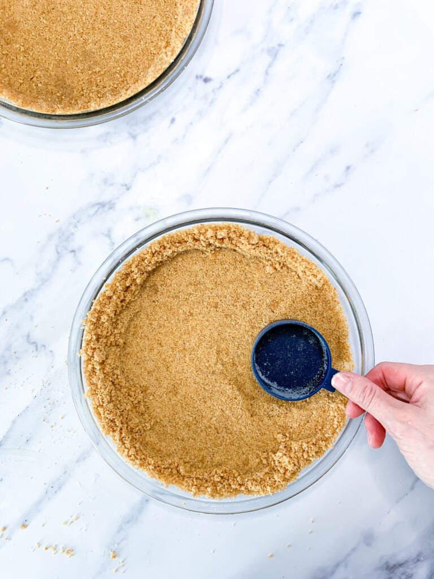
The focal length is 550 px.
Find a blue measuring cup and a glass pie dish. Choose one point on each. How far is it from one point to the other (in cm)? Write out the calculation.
Blue measuring cup: pixel (291, 360), depth ≈ 42.6 cm
Glass pie dish: pixel (260, 227), depth ≈ 44.3 cm
Gap in the image plane ≈ 10.7 cm
Depth gap = 44.3 - 42.6 = 1.7 cm
Straight-line distance = √(gap in the image plane² + depth gap²) = √(10.7² + 1.7²) = 10.8 cm
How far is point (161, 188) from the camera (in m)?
0.462
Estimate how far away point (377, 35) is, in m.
0.463
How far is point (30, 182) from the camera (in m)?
0.462
